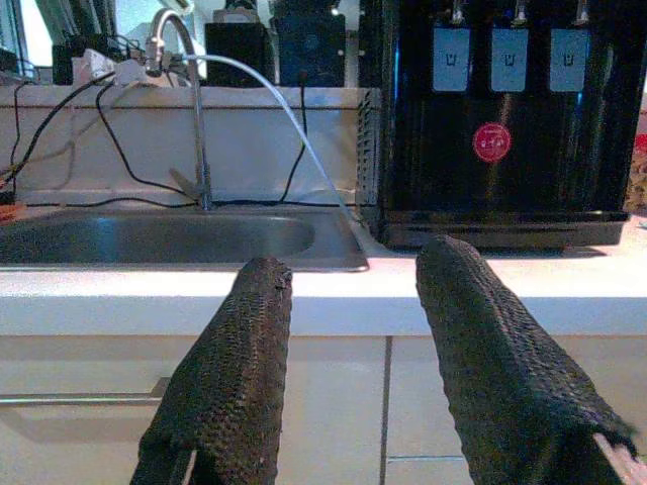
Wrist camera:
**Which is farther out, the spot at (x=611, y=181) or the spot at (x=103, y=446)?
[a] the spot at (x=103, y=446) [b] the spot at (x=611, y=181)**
b

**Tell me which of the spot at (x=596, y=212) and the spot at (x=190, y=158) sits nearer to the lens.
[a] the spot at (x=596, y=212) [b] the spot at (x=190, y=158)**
a

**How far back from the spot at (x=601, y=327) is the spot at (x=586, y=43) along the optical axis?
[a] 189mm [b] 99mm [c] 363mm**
b

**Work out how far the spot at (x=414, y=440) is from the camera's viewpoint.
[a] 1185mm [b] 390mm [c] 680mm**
b

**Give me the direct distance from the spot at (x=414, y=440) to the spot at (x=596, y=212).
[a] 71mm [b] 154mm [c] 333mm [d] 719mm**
c

